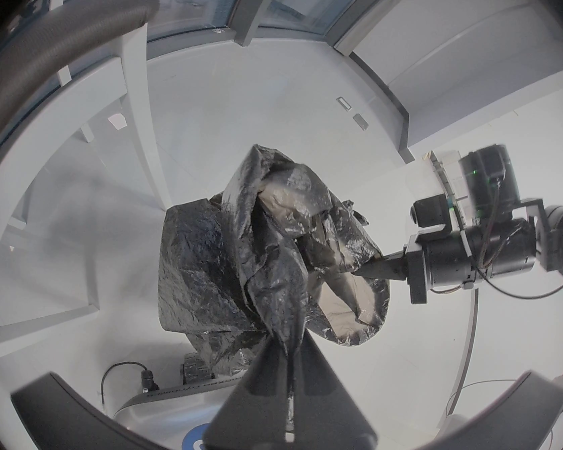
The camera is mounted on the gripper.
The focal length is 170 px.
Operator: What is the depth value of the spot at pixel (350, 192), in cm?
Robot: 77.2 cm
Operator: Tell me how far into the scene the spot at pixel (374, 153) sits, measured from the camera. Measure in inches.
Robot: 39.7 in
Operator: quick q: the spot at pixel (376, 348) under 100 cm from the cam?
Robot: yes
